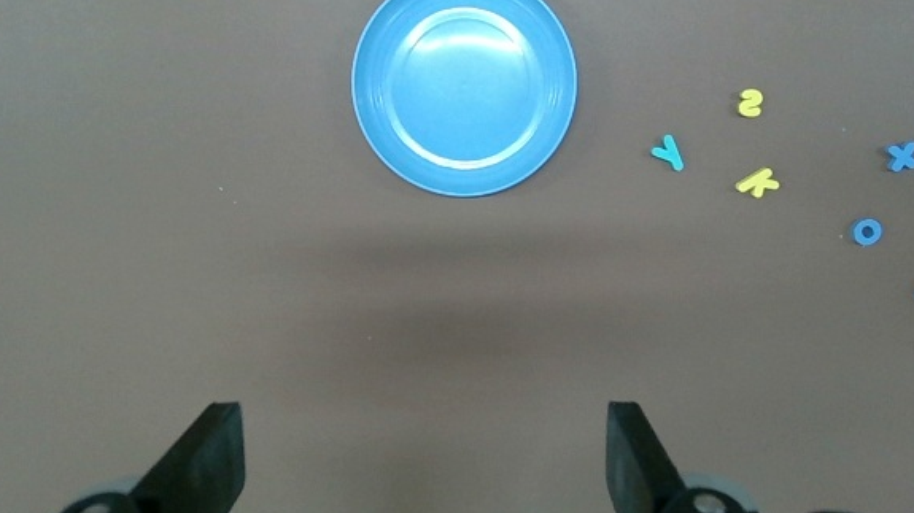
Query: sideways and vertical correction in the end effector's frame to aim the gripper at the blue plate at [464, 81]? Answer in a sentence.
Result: In the gripper frame, pointing the fingers straight at the blue plate at [464, 81] calls for a shift of 9 millimetres to the right and 119 millimetres up.
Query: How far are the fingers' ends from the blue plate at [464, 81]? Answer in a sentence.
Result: The blue plate at [464, 81] lies roughly 420 millimetres from the fingertips.
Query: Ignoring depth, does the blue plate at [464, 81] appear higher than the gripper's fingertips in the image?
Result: Yes.
